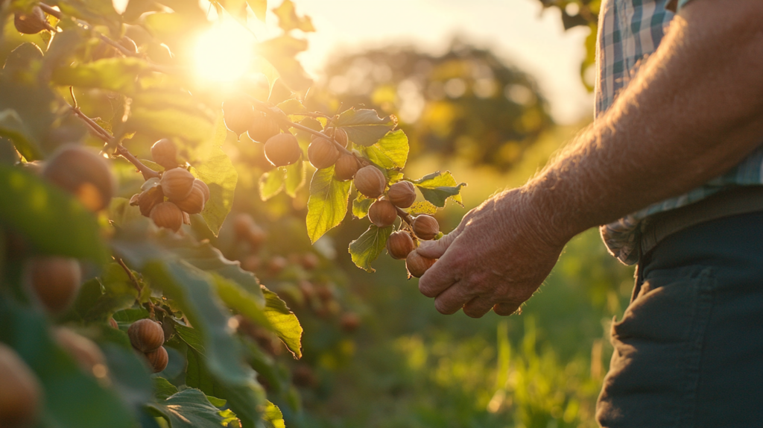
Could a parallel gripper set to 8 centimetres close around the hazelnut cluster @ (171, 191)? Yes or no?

Yes.

